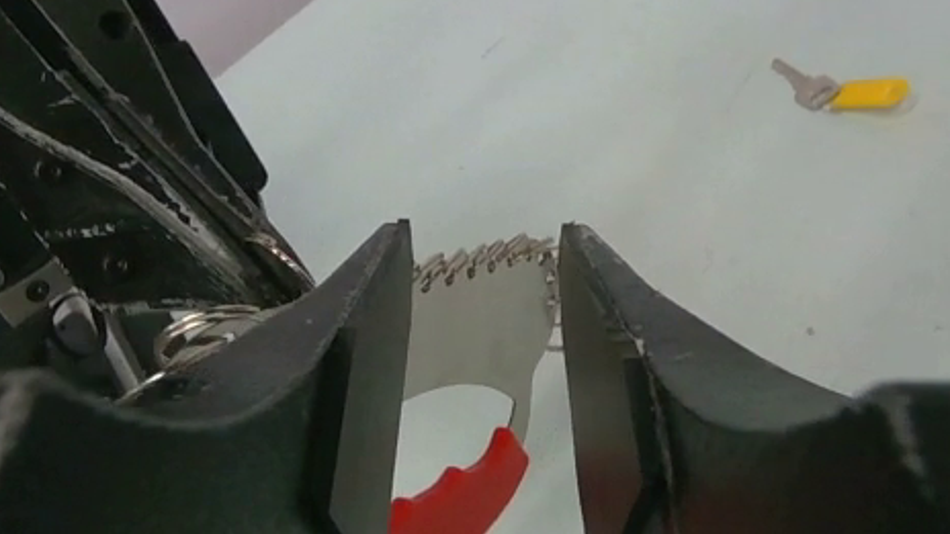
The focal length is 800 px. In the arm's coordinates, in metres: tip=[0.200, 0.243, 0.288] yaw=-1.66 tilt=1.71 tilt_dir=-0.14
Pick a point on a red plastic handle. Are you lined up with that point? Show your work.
Red plastic handle: pixel (437, 524)
Spot straight below the gripper: below the picture
Offset right in the picture ≈ -0.049 m
Offset up in the picture ≈ -0.009 m (as if seen from straight overhead; perspective puts the point's pixel above the landing spot)
Picture right, in the arm's axes = (cos(yaw), sin(yaw)) = (cos(-1.66), sin(-1.66)) = (-0.089, -0.996)
Picture up, in the arm's axes = (-sin(yaw), cos(yaw)) = (0.996, -0.089)
Move = offset right × picture right + offset up × picture up = -0.049 × (-0.089, -0.996) + (-0.009) × (0.996, -0.089) = (-0.005, 0.050) m
Goal = tip + move = (0.200, 0.243) + (-0.005, 0.050) = (0.195, 0.293) m
Distance to move = √((-0.005)² + 0.050²) = 0.050 m
Lined up (within 0.02 m)? 0.050 ≥ 0.02, so no
